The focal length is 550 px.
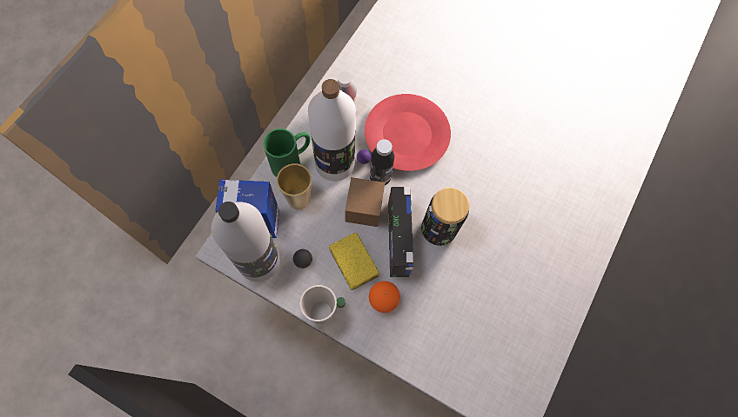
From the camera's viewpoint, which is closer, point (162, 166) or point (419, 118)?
point (419, 118)

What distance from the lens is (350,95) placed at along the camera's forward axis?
1164 mm

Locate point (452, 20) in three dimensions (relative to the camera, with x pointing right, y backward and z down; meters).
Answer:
(0.208, -1.372, -0.471)

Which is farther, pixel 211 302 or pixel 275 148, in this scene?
pixel 211 302

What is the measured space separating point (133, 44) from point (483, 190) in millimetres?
796

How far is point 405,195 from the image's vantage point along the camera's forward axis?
43.40 inches

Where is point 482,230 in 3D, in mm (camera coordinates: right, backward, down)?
(245, -1183, 48)

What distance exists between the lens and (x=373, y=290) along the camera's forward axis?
1.080m

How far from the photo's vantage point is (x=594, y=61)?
4.408 feet

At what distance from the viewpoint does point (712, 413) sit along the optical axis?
572 mm

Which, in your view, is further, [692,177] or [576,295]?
[576,295]

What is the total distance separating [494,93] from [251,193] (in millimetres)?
636

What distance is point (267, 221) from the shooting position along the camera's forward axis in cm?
105.5

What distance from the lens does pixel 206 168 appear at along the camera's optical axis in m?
1.690

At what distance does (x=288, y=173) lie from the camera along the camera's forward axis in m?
1.123

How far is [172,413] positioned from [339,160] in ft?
1.891

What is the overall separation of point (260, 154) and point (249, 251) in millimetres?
1042
